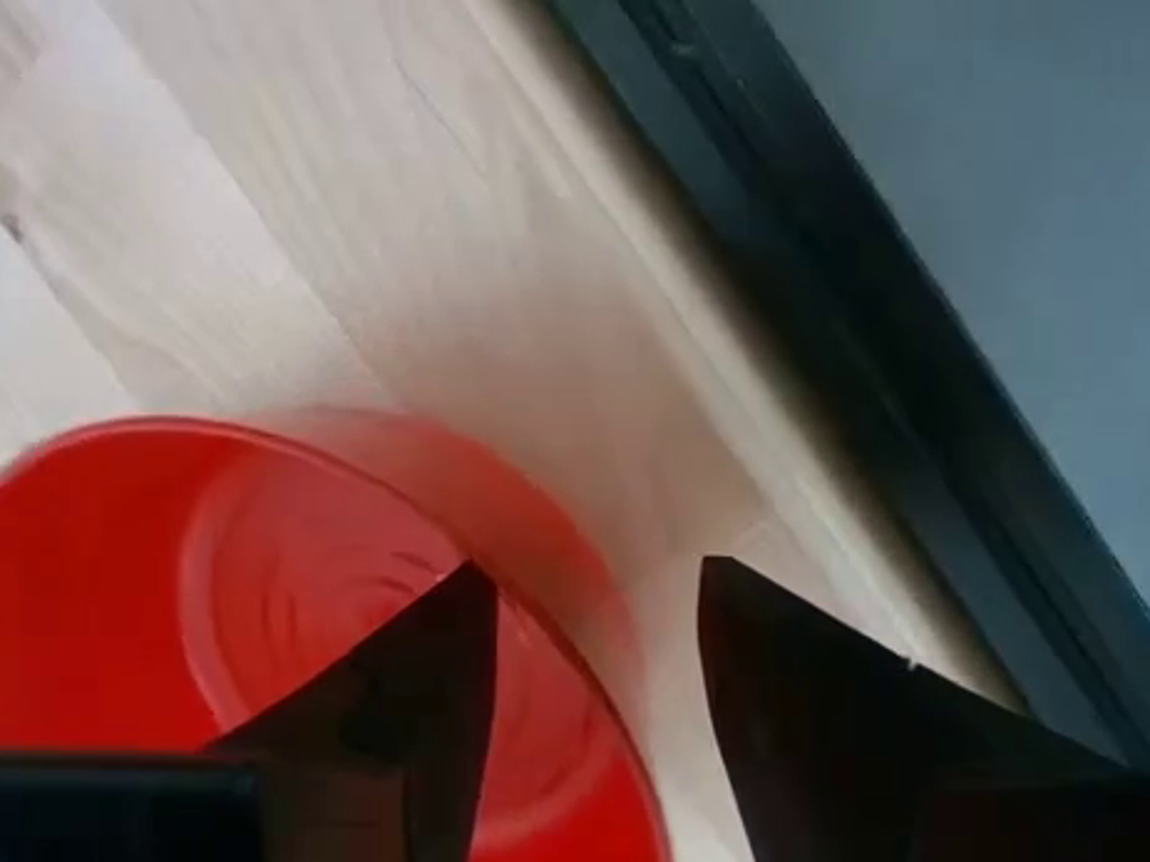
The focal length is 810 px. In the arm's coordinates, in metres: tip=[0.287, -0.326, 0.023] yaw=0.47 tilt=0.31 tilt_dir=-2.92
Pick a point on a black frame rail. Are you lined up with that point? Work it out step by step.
Black frame rail: at (870, 401)
Where the gripper would land: (616, 523)
Gap right in the picture ~ 0.038 m
Gap up in the picture ~ 0.023 m
Picture right, in the arm's axes = (cos(yaw), sin(yaw)) = (cos(0.47), sin(0.47)) = (0.892, 0.453)
Picture up, in the arm's axes = (-sin(yaw), cos(yaw)) = (-0.453, 0.892)
Move = gap right * picture right + gap up * picture up = 0.038 * (0.892, 0.453) + 0.023 * (-0.453, 0.892) = (0.023, 0.038) m
Goal = tip + move = (0.287, -0.326) + (0.023, 0.038) = (0.310, -0.288) m
Distance to move = sqrt(0.023**2 + 0.038**2) = 0.044 m
Lined up (within 0.02 m)? 0.044 >= 0.02, so no
